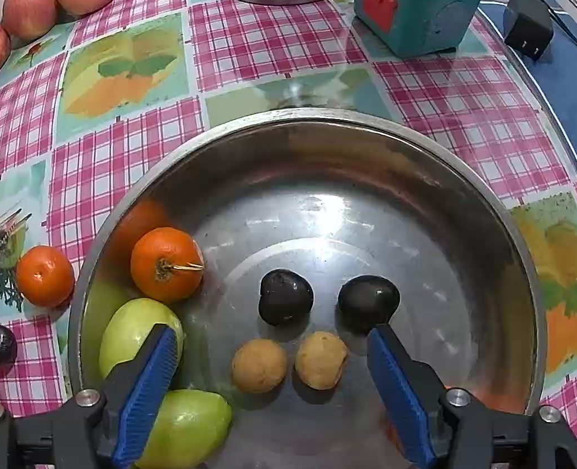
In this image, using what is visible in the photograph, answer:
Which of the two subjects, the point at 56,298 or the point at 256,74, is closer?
the point at 56,298

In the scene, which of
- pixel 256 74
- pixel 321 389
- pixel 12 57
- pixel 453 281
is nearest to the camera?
pixel 321 389

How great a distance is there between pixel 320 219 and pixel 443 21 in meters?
0.163

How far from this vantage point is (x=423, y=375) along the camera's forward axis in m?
0.079

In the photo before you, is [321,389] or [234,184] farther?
[234,184]

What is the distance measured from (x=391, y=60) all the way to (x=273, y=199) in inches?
5.53

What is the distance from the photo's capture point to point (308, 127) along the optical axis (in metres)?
0.168

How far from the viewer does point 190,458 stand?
0.122 meters

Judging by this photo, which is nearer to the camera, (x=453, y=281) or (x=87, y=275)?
(x=87, y=275)

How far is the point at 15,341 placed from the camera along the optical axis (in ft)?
0.534

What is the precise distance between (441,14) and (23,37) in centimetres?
41.5

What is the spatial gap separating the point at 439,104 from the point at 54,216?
10.69 inches

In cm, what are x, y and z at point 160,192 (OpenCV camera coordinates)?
(-6.4, -2.2, 16.4)

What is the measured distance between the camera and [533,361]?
0.126 metres

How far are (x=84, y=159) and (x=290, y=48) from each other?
0.548 ft

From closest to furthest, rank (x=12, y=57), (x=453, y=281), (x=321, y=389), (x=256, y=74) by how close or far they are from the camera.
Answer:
(x=321, y=389) → (x=453, y=281) → (x=256, y=74) → (x=12, y=57)

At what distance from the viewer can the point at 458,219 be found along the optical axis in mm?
163

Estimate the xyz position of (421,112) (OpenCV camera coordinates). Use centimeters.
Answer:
(8.8, -8.0, 20.3)

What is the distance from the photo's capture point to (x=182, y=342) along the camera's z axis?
0.156 m

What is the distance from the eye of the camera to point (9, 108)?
0.229 meters

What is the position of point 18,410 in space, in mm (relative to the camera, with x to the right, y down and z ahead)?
(-178, 117, 153)

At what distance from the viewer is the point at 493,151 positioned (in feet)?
0.640

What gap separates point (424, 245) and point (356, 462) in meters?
0.119
